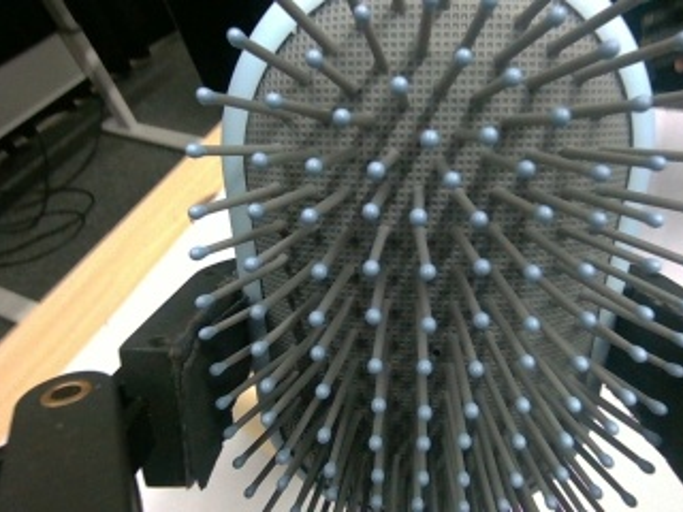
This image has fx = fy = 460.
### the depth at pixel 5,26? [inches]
That's 55.6 in.

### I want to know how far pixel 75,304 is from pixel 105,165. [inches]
Close to 56.7 in.

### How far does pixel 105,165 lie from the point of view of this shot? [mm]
About 1687 mm.

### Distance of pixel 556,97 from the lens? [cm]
7.1 cm.

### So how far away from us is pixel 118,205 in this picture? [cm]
153.7 cm or so.

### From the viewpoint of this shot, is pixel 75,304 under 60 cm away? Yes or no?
yes

